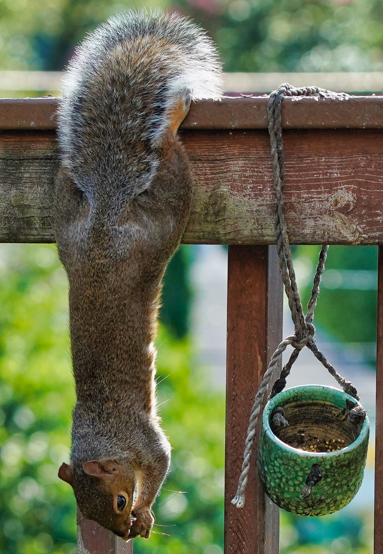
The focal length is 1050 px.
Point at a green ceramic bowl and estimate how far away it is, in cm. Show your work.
Position in the image: (309, 433)
Edges: (311, 514), (313, 385)
Apparent span = sqrt((313 - 311)^2 + (514 - 385)^2) = 129 px
True span: about 9.2 cm
Depth = focal length * true span / apparent span = 1050 * 9.2 / 129 = 74.9 cm
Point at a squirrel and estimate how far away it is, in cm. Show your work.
Position in the image: (123, 247)
Edges: (108, 526), (142, 10)
Apparent span = sqrt((142 - 108)^2 + (526 - 10)^2) = 517 px
True span: about 40.1 cm
Depth = focal length * true span / apparent span = 1050 * 40.1 / 517 = 81.4 cm
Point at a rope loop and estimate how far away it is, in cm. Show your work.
Position in the image: (288, 282)
Edges: (241, 504), (298, 89)
Apparent span = sqrt((298 - 241)^2 + (504 - 89)^2) = 419 px
True span: about 29.6 cm
Depth = focal length * true span / apparent span = 1050 * 29.6 / 419 = 74.2 cm
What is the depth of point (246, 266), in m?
0.791
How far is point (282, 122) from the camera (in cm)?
74.0
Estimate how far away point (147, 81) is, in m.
0.820
